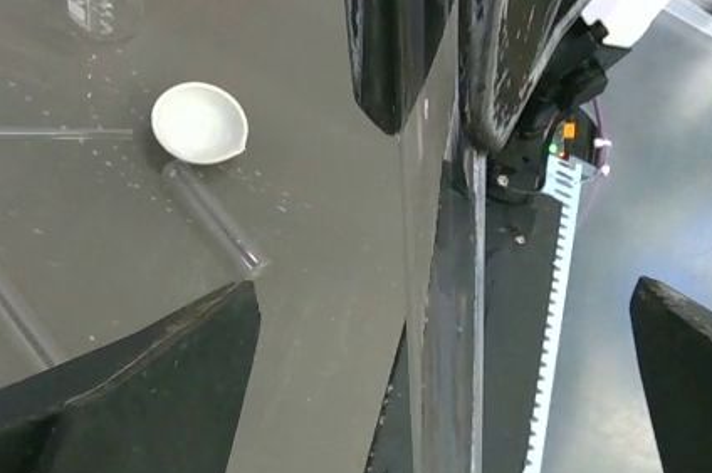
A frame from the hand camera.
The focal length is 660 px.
Would panning the wrist camera slightly left bring the white dish seen at column 198, row 121 nearer the image centre?

yes

Which border of the frame, left or right, lies nearest the white dish seen at column 198, row 121?

left

